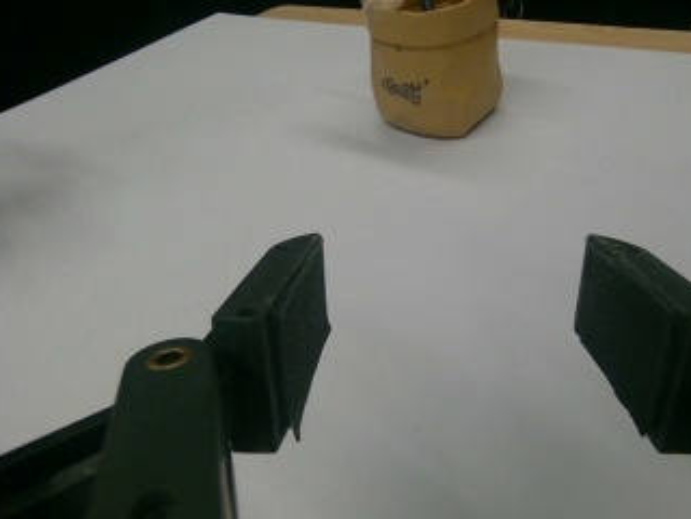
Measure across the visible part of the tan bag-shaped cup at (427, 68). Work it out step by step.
Actual size ~ 7.7 cm
Edge pixels: (372, 68), (497, 68)
Apparent size = 497 - 372 = 125 px
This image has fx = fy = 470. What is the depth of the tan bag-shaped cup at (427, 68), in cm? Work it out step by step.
Distance from the camera = focal length * actual size / apparent size = 470 * 7.7 / 125 = 29.0 cm
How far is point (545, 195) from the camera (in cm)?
24.5
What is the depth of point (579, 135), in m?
0.280
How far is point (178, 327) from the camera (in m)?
0.220
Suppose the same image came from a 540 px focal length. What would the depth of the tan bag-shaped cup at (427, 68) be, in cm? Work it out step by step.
Distance from the camera = focal length * actual size / apparent size = 540 * 7.7 / 125 = 33.3 cm
